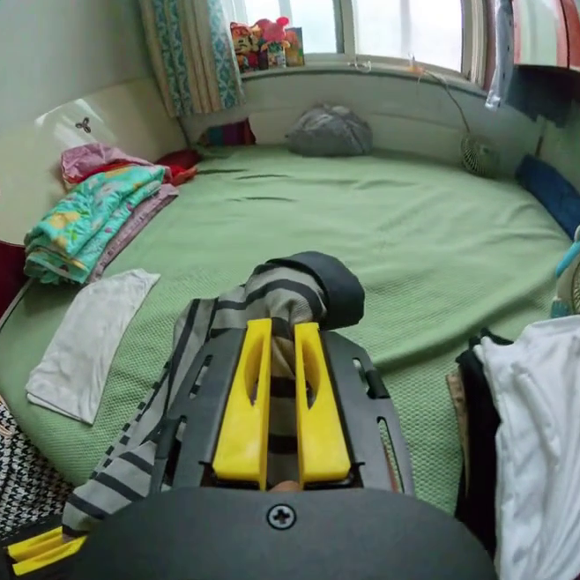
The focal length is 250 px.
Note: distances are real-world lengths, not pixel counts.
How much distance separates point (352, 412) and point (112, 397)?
410mm

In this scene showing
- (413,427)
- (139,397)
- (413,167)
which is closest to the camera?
(413,427)

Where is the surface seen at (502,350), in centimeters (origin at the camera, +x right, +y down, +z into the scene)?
(23.8, 5.7, 20.8)

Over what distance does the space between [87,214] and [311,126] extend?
35.43 inches

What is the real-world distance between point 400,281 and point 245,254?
312 millimetres

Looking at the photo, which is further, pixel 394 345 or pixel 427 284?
pixel 427 284

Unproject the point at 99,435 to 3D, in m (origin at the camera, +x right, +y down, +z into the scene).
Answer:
(-0.302, 0.213, 0.268)

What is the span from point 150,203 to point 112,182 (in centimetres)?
14.9

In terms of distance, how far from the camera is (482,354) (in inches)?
8.73

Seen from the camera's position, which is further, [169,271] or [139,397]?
[169,271]

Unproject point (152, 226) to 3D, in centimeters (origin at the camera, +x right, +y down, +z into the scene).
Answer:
(-42.8, -21.2, 69.9)

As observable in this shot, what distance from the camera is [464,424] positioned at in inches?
8.97

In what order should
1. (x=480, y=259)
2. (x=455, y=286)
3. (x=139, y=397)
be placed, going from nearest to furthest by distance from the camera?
(x=139, y=397) → (x=455, y=286) → (x=480, y=259)

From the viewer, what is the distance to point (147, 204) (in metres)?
0.720

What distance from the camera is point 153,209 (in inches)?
29.17

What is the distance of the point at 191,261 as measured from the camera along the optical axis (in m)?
0.524

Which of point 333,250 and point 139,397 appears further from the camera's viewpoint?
point 333,250

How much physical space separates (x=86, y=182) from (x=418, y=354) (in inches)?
40.76

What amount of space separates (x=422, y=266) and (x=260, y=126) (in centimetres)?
111.9

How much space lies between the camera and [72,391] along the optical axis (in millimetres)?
322

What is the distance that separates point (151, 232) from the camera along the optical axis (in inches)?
26.47

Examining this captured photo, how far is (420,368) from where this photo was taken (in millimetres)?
301

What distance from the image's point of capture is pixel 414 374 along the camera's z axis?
298 millimetres
